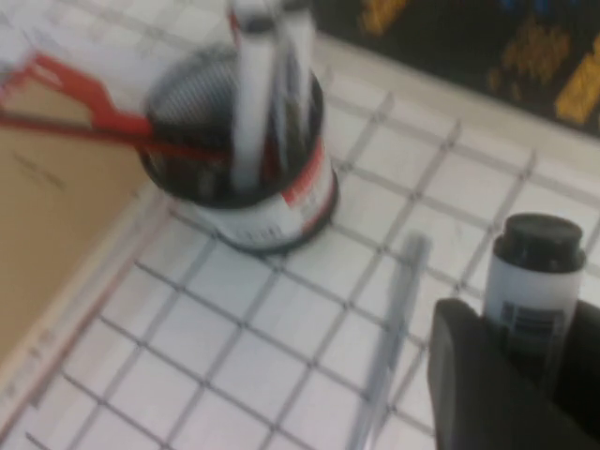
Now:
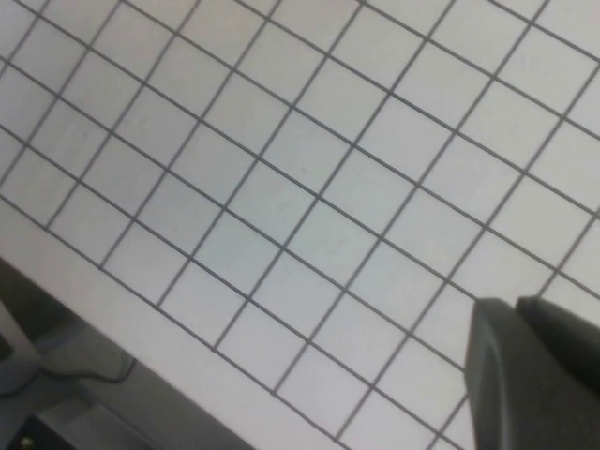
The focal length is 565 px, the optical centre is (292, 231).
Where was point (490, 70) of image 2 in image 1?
out of view
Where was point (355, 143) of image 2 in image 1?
out of view
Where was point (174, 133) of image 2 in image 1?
out of view
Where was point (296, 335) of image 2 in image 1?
out of view
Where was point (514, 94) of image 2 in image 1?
out of view
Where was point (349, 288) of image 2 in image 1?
out of view
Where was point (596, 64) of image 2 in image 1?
out of view
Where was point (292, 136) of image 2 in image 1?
out of view
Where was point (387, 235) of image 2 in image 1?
out of view
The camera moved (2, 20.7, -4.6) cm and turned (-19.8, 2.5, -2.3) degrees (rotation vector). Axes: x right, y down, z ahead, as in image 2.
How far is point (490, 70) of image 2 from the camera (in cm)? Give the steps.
Match in image 1: out of view, so can't triangulate
Depth by eye ≈ 35.0 cm
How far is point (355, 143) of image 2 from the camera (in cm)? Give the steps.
Match in image 1: out of view, so can't triangulate
Depth by eye ≈ 36.1 cm
